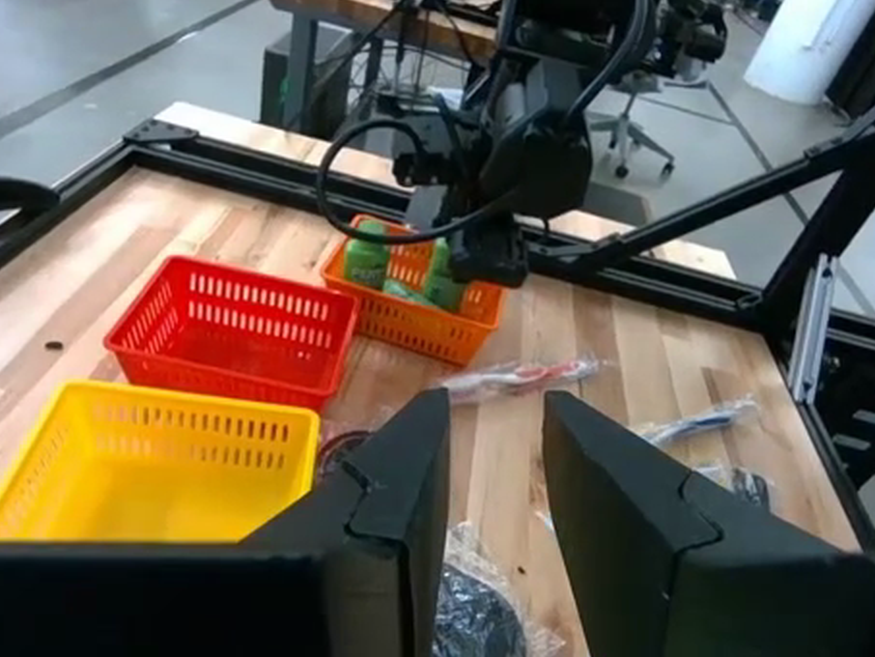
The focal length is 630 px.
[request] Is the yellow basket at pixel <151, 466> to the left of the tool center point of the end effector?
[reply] yes
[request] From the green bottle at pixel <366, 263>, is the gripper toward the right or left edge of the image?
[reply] right
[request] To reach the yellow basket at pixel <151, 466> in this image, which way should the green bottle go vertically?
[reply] down
